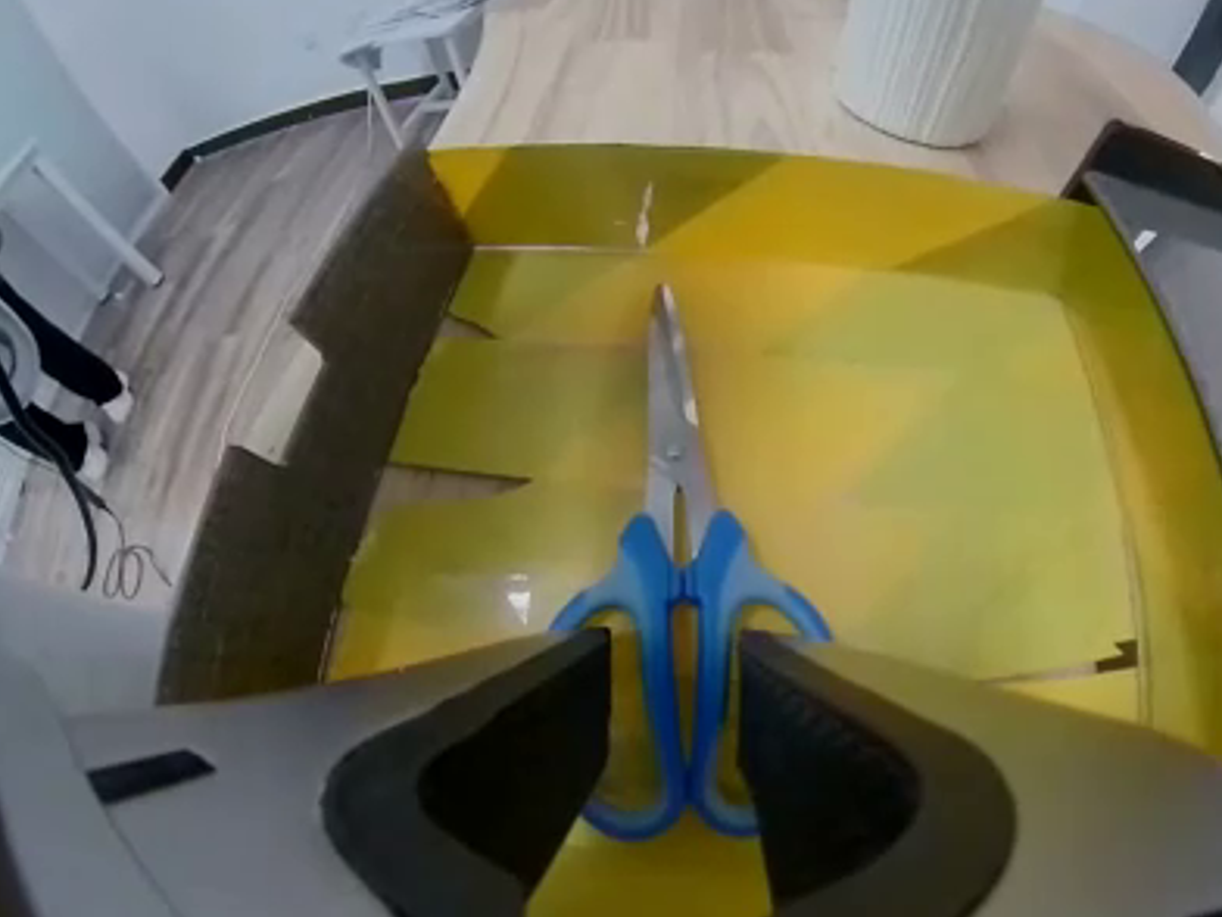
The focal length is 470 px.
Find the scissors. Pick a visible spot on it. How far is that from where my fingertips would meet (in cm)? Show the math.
Where the fingertips would meet: pixel (640, 626), depth ≈ 10.7 cm
Scissors: pixel (649, 584), depth ≈ 12.1 cm
Forward = object depth − fingertip depth = 12.1 − 10.7 = 1.4 cm
Right of the fingertips ≈ 0.2 cm
Down from the fingertips ≈ -0.5 cm
Total distance = √(forward² + right² + down²) = √(1.4² + 0.2² + (-0.5)²) = 1.5 cm
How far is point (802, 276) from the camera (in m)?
0.165
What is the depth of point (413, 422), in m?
0.147
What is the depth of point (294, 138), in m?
1.592
